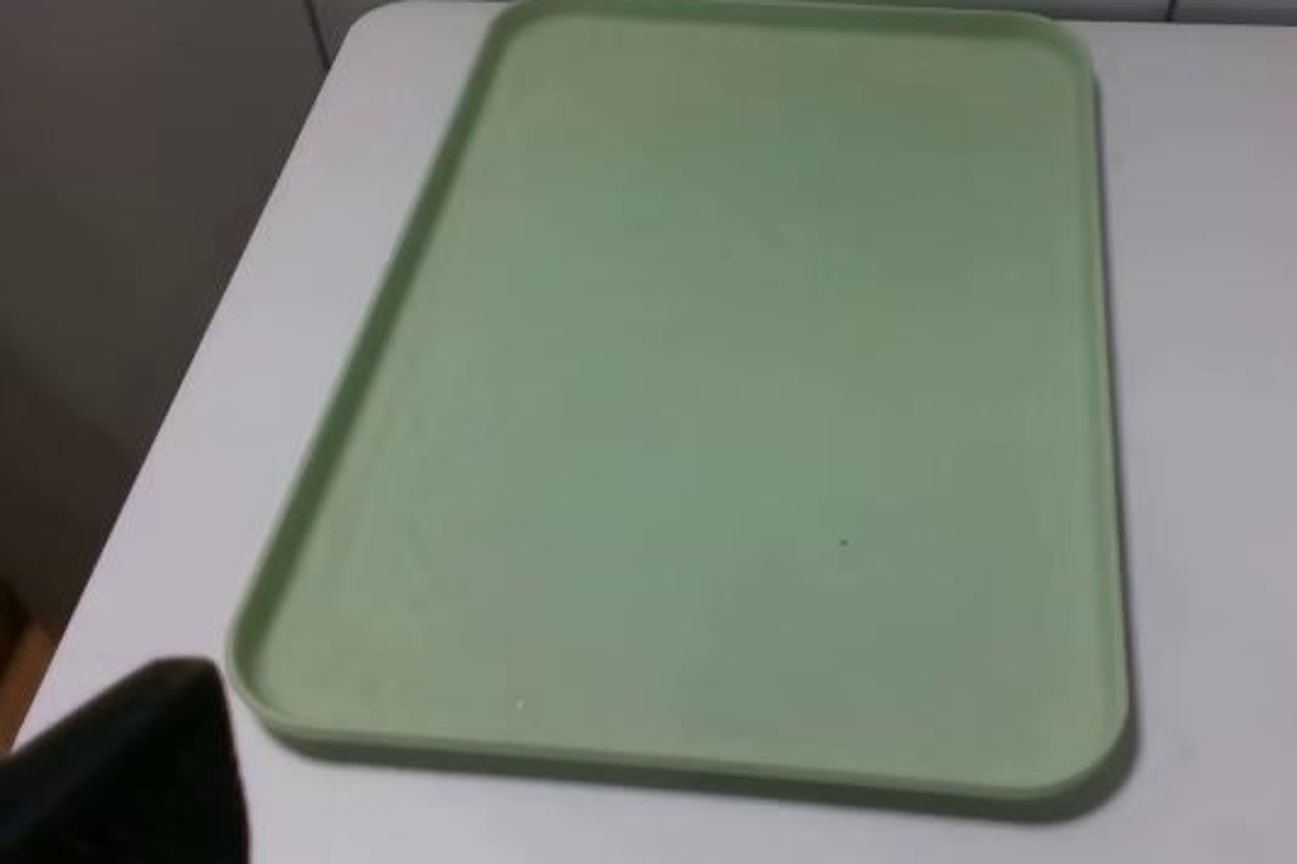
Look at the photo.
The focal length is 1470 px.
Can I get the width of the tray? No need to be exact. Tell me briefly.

The tray is approximately 27 cm in width.

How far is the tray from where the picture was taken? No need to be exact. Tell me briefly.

The depth of the tray is 50 cm.

